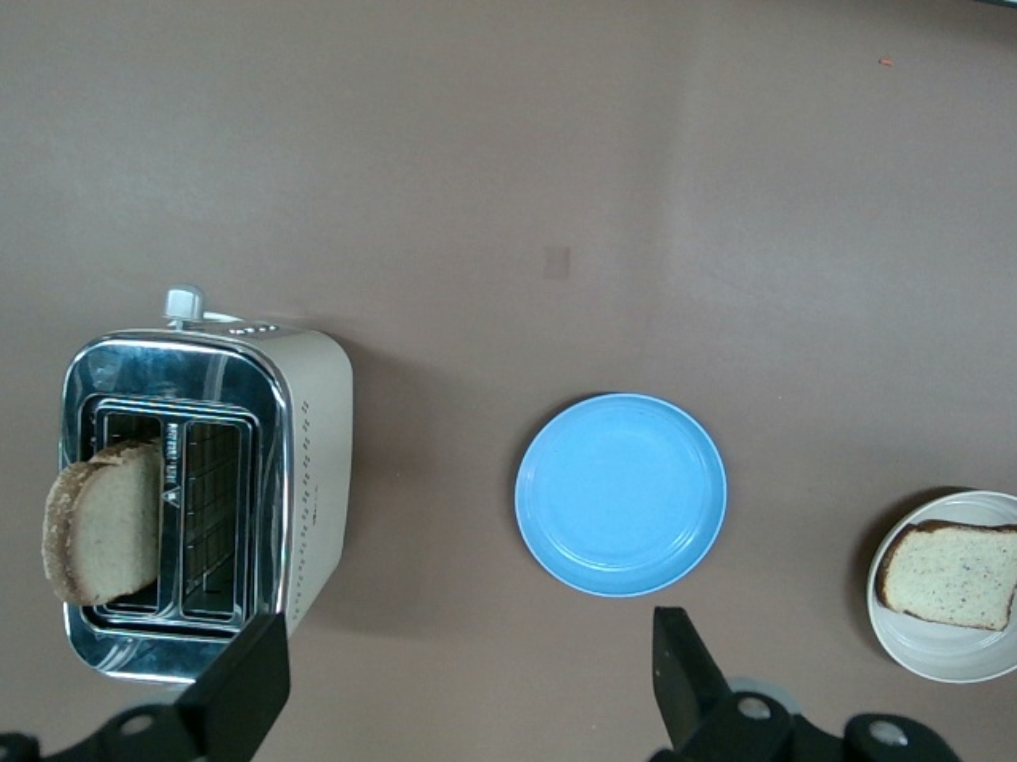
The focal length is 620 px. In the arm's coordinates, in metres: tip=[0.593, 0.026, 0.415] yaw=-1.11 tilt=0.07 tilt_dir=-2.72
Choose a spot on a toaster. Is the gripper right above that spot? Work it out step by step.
Toaster: at (245, 400)
Going straight down, the gripper lands at: (504, 381)
Gap right in the image ≈ -0.166 m
Gap up in the image ≈ 0.017 m (measured parallel to the ground, though from here the point appears below the landing spot)
Image right, in the arm's axes = (cos(yaw), sin(yaw)) = (cos(-1.11), sin(-1.11)) = (0.445, -0.896)
Image up, in the arm's axes = (-sin(yaw), cos(yaw)) = (0.896, 0.445)
Move = gap right × image right + gap up × image up = -0.166 × (0.445, -0.896) + 0.017 × (0.896, 0.445) = (-0.059, 0.156) m
New position = tip + move = (0.593, 0.026) + (-0.059, 0.156) = (0.534, 0.182) m
Distance to move = √((-0.059)² + 0.156²) = 0.167 m
Lined up (within 0.02 m)? 0.167 ≥ 0.02, so no
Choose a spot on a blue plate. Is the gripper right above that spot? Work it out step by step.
Blue plate: at (620, 484)
Going straight down, the gripper lands at: (504, 381)
Gap right in the image ≈ 0.109 m
Gap up in the image ≈ -0.101 m
Image right, in the arm's axes = (cos(yaw), sin(yaw)) = (cos(-1.11), sin(-1.11)) = (0.445, -0.896)
Image up, in the arm's axes = (-sin(yaw), cos(yaw)) = (0.896, 0.445)
Move = gap right × image right + gap up × image up = 0.109 × (0.445, -0.896) + (-0.101) × (0.896, 0.445) = (-0.042, -0.143) m
New position = tip + move = (0.593, 0.026) + (-0.042, -0.143) = (0.551, -0.117) m
Distance to move = √((-0.042)² + (-0.143)²) = 0.149 m
Lined up (within 0.02 m)? 0.149 ≥ 0.02, so no
